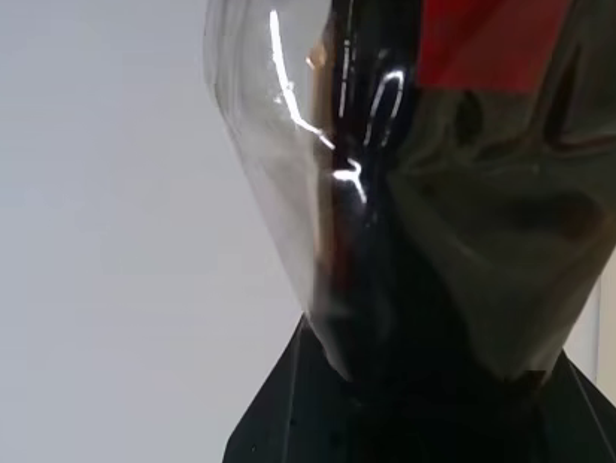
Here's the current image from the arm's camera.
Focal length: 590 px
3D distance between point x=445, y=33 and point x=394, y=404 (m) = 0.041
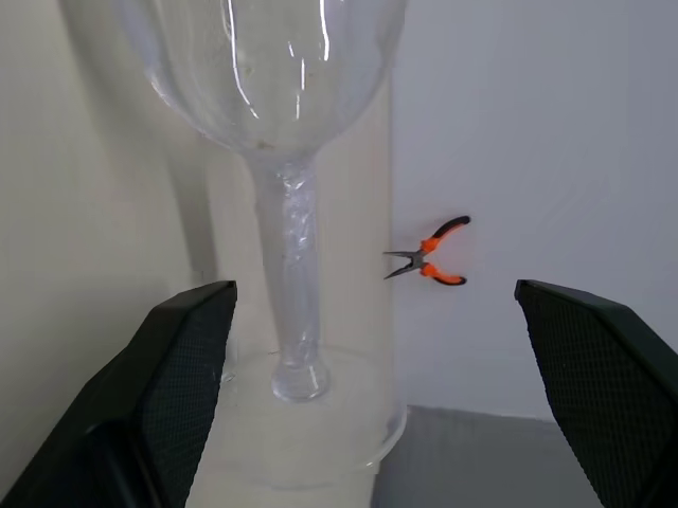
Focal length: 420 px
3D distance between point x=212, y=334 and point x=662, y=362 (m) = 0.078
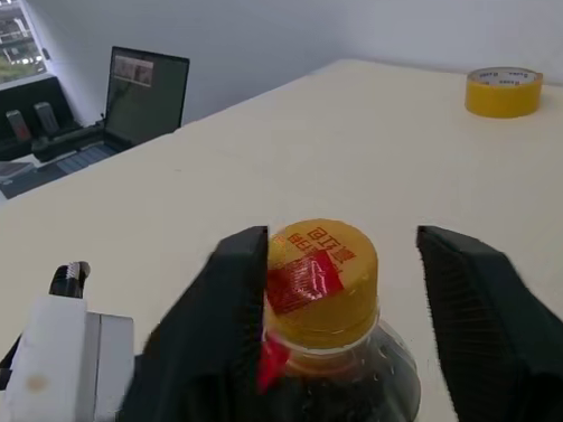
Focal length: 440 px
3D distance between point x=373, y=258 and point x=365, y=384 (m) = 0.033
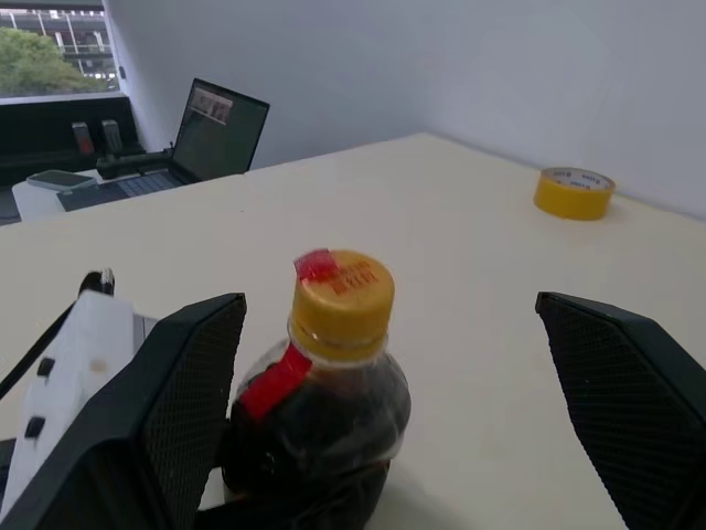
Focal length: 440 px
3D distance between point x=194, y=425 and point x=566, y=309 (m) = 0.077
